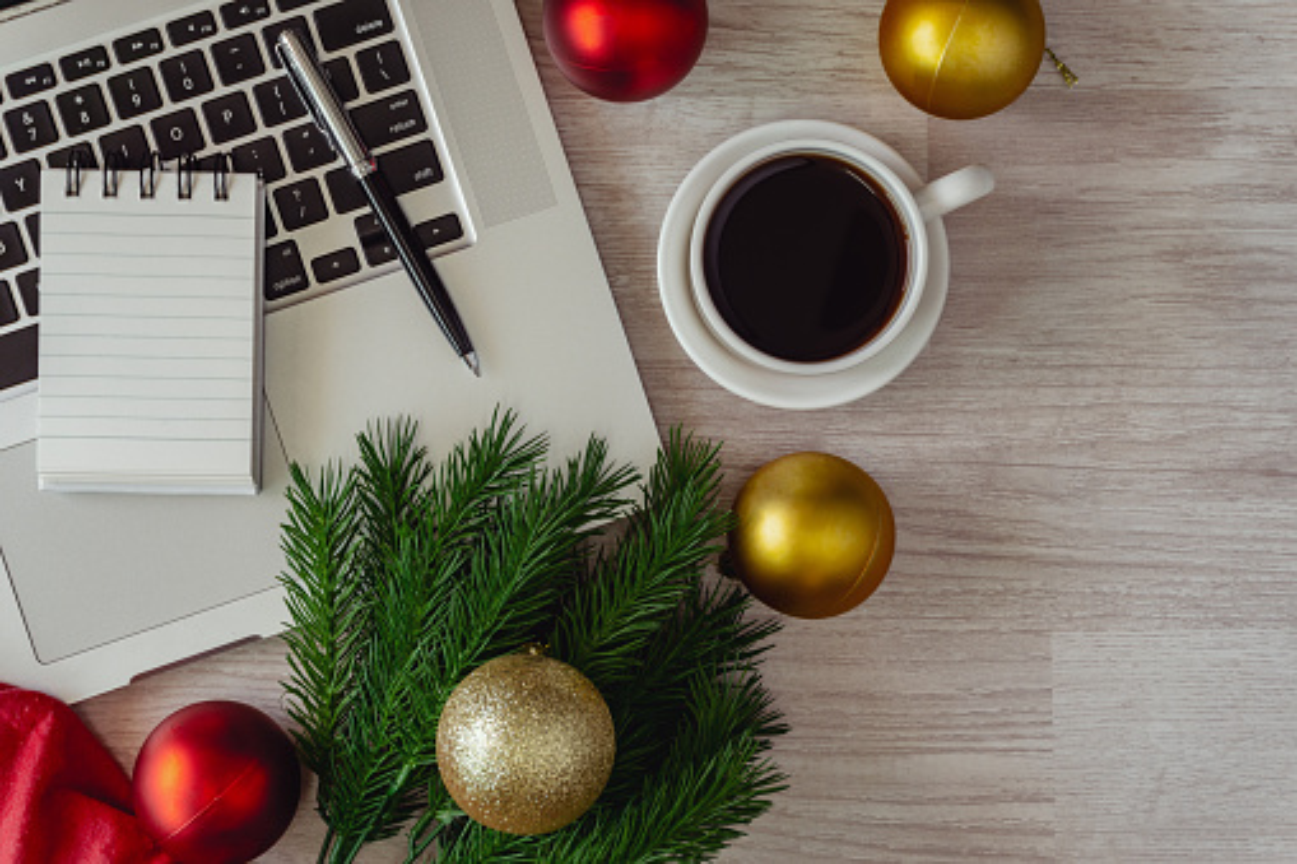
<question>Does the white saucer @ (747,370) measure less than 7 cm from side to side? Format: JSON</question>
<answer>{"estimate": false}</answer>
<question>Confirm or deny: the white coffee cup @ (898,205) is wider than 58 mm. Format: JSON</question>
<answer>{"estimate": true}</answer>
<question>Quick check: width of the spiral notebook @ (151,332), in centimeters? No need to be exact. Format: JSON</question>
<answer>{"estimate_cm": 8}</answer>
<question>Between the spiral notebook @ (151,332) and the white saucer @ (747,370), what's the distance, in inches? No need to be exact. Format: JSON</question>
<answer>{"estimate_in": 8}</answer>
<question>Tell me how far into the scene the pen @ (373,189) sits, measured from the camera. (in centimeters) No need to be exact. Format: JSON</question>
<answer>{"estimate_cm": 69}</answer>
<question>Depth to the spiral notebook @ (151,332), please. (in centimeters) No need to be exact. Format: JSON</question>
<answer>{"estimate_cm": 69}</answer>
